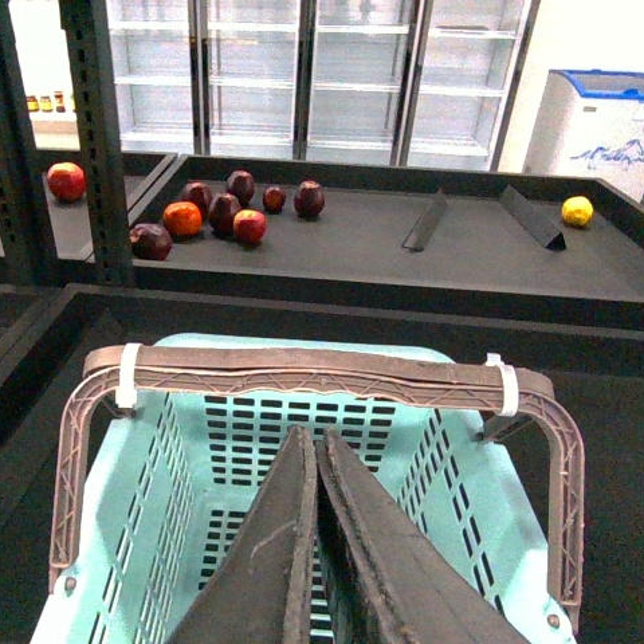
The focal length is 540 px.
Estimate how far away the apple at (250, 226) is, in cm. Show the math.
Real size ≈ 7.5 cm
Endpoints: (250, 209), (250, 243)
Size in pixels = 243 − 209 = 34 px
Depth = focal length × real size ÷ size in pixels = 540 × 7.5 ÷ 34 = 119.1 cm
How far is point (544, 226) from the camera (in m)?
1.25
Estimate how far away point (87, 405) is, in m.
0.30
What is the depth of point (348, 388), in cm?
29.0
